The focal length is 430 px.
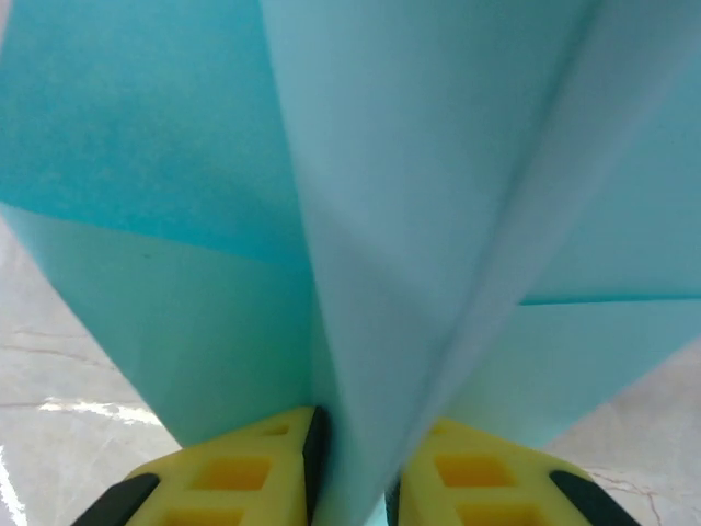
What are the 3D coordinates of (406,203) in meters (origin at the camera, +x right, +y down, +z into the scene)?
(0.010, -0.010, 0.071)

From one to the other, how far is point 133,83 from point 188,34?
0.01m

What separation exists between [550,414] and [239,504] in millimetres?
63

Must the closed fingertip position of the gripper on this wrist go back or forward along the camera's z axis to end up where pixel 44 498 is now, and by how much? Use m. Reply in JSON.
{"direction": "forward", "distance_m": 0.019}

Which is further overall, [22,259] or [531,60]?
[22,259]

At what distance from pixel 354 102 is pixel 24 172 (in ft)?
0.20

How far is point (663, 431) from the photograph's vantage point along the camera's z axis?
8.6 centimetres

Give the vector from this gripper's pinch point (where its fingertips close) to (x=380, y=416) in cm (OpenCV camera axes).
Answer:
(0.5, -0.5, -0.9)

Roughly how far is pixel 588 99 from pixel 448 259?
0.03 meters

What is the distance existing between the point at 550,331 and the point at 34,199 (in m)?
0.10

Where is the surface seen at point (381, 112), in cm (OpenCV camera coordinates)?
(0.6, -2.4, 6.7)

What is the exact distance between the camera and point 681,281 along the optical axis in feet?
0.25

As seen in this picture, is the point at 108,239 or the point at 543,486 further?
the point at 108,239

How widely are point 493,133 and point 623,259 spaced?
0.03 meters

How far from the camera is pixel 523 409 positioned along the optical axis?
8.7 cm

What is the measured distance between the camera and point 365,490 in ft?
0.27

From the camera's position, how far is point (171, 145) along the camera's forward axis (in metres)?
0.07

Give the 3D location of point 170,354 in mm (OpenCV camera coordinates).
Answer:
(-37, 19, 90)

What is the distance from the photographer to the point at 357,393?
84 millimetres

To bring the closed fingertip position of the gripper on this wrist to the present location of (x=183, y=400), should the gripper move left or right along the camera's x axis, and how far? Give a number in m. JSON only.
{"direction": "left", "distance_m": 0.037}

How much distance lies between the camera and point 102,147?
7.6cm

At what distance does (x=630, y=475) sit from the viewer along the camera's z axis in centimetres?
9.1

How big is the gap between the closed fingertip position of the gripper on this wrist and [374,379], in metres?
0.02

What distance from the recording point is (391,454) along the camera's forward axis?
7.5cm
